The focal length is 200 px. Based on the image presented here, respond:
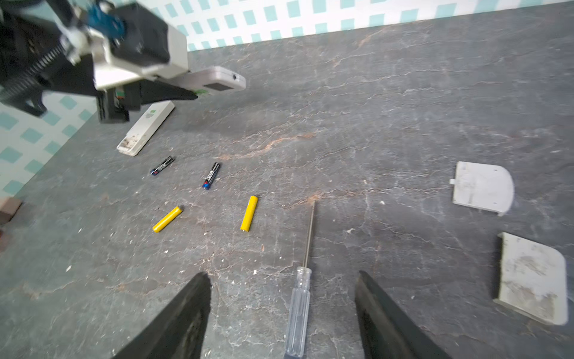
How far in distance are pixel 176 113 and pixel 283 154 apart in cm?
29.6

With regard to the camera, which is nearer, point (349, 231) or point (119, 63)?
point (119, 63)

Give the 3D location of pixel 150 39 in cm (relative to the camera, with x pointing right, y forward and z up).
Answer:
(-9.4, 14.3, 8.8)

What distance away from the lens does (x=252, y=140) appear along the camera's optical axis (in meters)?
0.336

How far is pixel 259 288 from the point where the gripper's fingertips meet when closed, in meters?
0.141

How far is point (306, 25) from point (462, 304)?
1.796 ft

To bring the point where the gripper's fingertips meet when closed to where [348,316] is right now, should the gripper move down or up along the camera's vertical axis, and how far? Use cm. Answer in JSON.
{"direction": "down", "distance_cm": 7.3}

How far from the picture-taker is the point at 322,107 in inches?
12.95

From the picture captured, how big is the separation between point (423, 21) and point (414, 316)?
0.449 meters

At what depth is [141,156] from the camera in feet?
1.316

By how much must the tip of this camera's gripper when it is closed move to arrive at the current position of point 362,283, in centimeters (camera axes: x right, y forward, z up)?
(3.6, -0.7, 0.5)

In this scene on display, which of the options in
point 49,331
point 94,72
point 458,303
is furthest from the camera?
point 49,331

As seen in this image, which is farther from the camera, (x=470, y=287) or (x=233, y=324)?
(x=233, y=324)

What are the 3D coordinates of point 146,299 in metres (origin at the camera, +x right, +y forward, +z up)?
(-0.164, 0.243, -0.145)

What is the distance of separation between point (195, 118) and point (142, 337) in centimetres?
40.8

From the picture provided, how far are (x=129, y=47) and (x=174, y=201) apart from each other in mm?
222

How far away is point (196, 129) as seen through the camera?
395 millimetres

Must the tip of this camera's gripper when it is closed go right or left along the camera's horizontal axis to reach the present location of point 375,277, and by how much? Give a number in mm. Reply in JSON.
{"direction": "right", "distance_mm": 90}

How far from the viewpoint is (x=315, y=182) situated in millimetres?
263

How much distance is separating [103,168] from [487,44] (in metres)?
0.711

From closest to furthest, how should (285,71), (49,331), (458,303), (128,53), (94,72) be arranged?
(128,53) → (458,303) → (94,72) → (49,331) → (285,71)

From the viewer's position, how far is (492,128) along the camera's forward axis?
0.234 m

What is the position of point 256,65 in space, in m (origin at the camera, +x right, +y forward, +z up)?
(-0.058, 0.456, 0.223)

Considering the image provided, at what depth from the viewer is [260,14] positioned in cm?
50.2

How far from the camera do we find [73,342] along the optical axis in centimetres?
24.1

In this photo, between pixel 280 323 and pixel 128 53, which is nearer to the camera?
pixel 128 53

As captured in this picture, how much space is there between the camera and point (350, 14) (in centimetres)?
44.1
